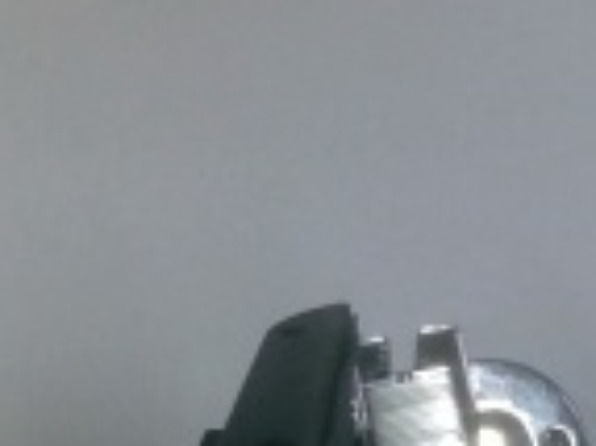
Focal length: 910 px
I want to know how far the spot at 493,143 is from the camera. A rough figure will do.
7 in

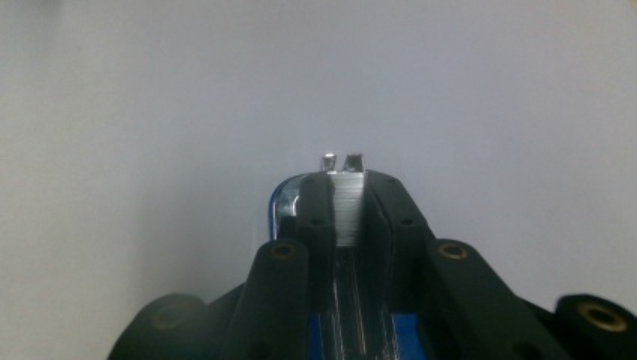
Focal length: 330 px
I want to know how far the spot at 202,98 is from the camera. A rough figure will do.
7 in

